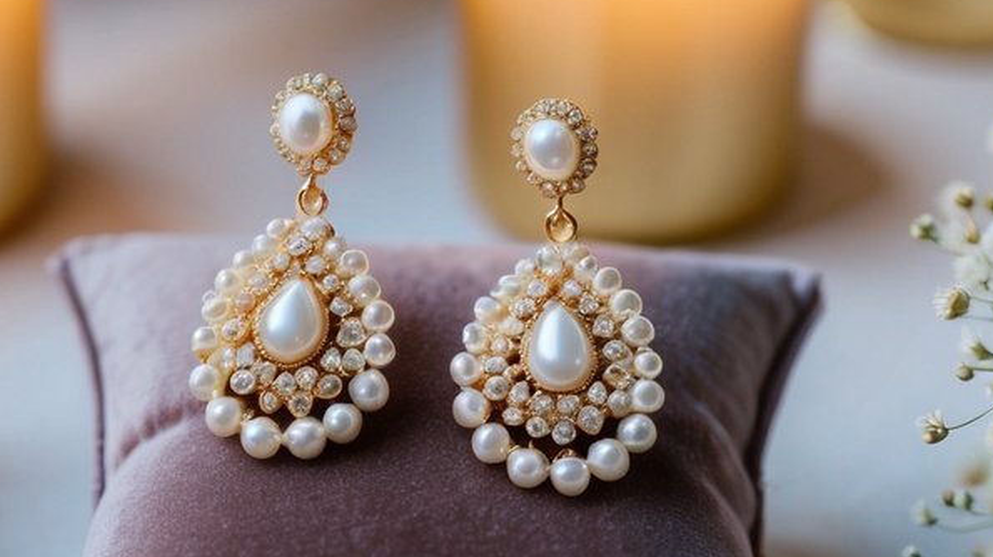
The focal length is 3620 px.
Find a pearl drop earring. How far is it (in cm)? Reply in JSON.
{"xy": [559, 337], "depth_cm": 48.0}
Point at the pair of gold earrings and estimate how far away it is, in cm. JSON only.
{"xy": [514, 342], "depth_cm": 48.4}
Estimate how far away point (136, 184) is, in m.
0.61
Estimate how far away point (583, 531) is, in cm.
47.0
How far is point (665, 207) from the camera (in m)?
0.59
